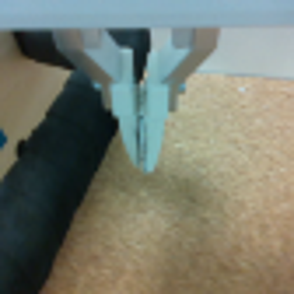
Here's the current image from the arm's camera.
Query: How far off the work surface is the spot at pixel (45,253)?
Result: 2.2 centimetres
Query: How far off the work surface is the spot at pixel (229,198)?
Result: 0.0 centimetres
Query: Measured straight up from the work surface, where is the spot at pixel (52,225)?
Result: 2.8 centimetres
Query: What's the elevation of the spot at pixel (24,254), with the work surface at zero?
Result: 3.6 centimetres
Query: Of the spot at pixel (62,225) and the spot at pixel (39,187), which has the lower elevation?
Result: The spot at pixel (62,225)
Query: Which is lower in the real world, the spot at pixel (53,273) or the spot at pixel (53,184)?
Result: The spot at pixel (53,273)
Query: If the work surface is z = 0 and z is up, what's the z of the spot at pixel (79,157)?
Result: 3.4 centimetres
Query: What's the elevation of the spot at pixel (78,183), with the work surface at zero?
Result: 2.3 centimetres
